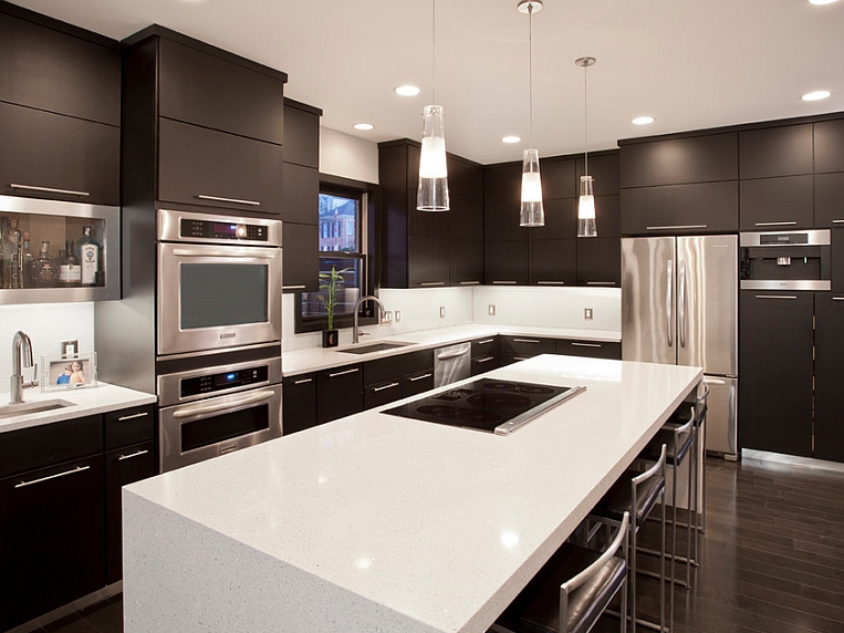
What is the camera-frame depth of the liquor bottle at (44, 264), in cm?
271.3
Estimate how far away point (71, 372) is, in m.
2.920
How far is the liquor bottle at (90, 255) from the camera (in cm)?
285.9
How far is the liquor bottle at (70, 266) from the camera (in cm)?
279.9
